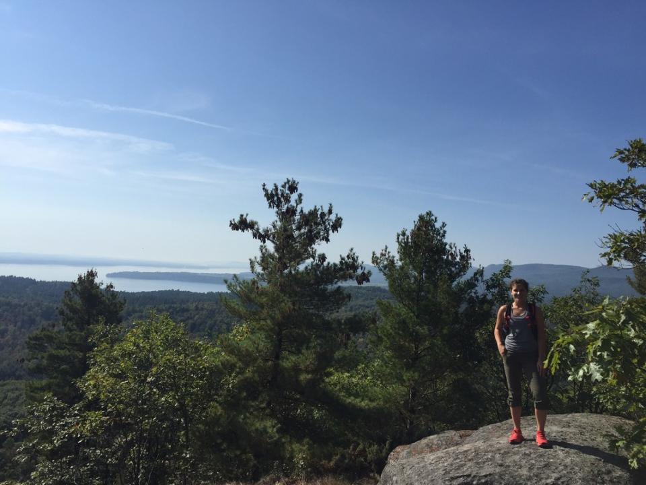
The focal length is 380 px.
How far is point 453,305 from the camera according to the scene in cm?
1602

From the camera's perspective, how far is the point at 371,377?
1916 centimetres

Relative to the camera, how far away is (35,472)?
1068cm

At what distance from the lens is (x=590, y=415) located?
7605 millimetres

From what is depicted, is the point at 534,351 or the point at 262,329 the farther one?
the point at 262,329

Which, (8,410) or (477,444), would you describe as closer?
(477,444)

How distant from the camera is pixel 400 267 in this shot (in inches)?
663

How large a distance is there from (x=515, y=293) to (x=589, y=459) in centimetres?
255

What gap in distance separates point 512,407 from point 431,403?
1170 centimetres

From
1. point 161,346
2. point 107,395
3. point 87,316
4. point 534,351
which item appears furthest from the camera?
point 87,316

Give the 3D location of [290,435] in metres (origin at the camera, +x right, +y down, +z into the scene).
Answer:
(-1.35, 7.95, 15.49)

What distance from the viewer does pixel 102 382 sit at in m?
11.5

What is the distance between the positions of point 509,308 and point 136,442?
11302 mm

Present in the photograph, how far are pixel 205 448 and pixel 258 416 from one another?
225 cm

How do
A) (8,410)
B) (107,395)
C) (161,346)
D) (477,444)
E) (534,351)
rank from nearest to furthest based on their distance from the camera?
(534,351)
(477,444)
(107,395)
(161,346)
(8,410)

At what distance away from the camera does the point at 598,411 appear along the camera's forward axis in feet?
61.6

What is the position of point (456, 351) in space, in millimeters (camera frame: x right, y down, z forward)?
(5731, 4663, 16109)

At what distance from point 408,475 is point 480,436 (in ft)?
6.70

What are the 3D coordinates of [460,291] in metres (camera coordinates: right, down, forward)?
(6.00, 2.13, 16.36)

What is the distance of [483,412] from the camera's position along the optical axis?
17.6 m

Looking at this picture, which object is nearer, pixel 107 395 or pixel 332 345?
pixel 107 395

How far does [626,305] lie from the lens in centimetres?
410

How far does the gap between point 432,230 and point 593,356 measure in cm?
1284
